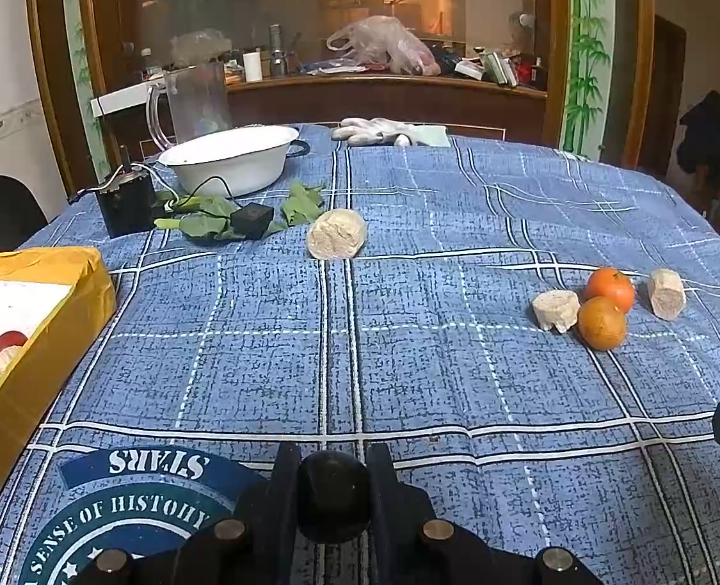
The estimated depth of the black adapter at pixel [250, 218] from the camera is 0.292 m.
The image puts the reddish fruit at pixel [4, 338] at a depth of 0.167 m.
The depth of the point at [507, 573] is 0.059 m.
Between the dark round fruit at pixel [333, 505] and the white bowl at pixel [235, 159], the one that comes first in depth is the dark round fruit.
